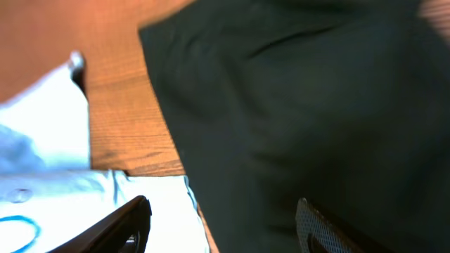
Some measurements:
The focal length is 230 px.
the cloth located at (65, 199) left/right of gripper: left
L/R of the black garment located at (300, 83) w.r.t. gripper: right
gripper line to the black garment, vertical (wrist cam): 2 cm up
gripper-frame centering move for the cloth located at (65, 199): 18 cm left; 11 cm down
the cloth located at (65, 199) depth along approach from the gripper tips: 12 cm
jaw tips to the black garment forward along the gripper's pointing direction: 14 cm
